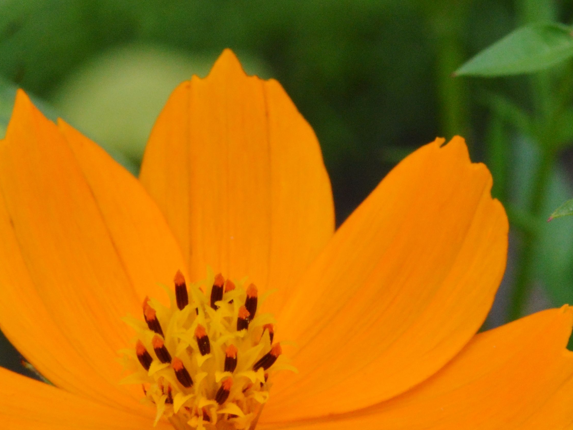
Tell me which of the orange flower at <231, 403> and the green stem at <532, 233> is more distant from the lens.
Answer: the green stem
